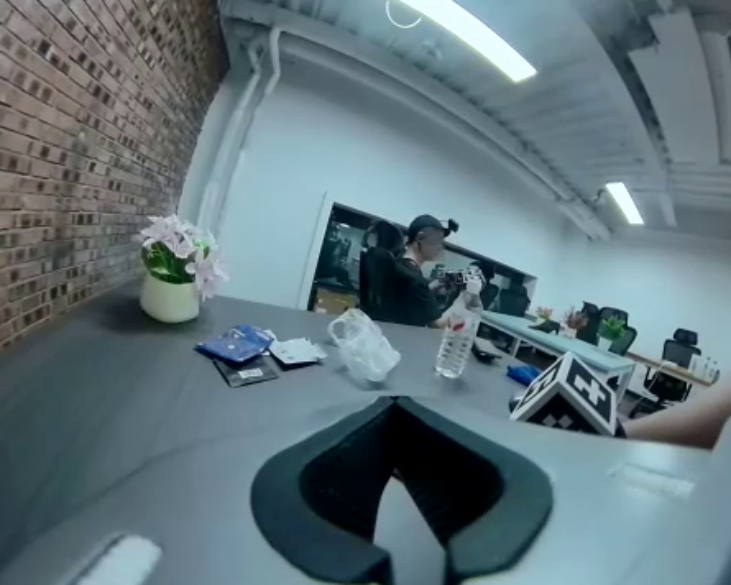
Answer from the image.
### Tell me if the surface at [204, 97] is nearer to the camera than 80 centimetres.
no

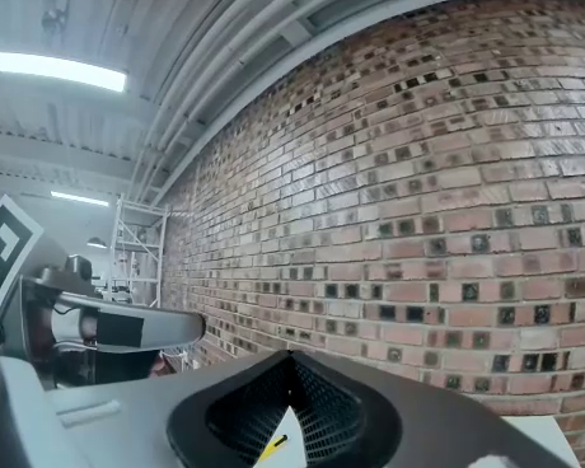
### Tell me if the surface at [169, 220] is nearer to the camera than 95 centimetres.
no

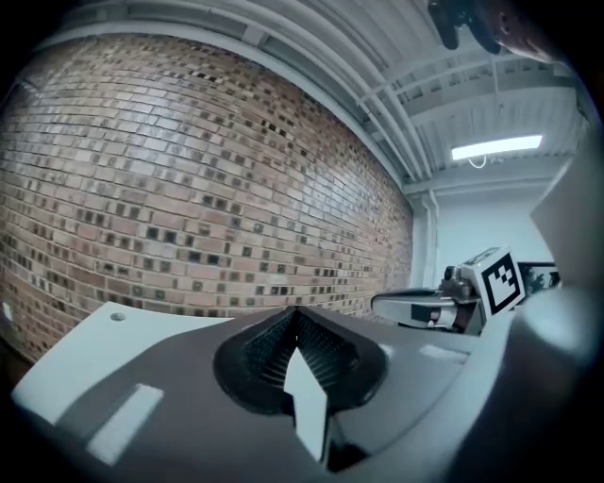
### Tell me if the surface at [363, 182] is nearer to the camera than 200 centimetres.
yes

